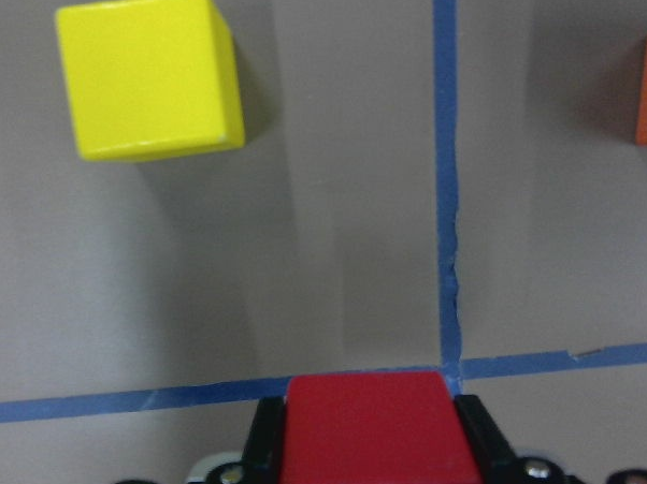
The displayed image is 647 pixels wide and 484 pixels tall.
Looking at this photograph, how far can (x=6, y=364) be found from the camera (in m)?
0.208

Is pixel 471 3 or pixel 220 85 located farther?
pixel 471 3

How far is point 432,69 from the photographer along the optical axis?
189 millimetres

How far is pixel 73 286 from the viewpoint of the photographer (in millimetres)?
203

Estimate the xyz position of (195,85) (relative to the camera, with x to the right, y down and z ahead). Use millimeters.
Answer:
(-40, -49, 157)

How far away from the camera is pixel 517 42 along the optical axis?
0.615 feet

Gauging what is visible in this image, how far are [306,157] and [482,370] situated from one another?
11.5 cm

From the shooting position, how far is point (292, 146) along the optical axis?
19.4 centimetres

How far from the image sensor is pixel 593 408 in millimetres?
213

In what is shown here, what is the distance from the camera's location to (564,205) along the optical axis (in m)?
0.198

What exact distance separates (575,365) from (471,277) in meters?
0.060

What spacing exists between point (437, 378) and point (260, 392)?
8.6 cm

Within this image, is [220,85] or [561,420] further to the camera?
[561,420]

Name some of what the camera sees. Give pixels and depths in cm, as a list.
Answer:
- yellow cube (148, 72): 15.5 cm

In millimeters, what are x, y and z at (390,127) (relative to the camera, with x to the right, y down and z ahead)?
(26, -45, 193)

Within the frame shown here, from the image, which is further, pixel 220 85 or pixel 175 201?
pixel 175 201

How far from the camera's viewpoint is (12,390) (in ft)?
0.689

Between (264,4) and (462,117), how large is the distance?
0.086m
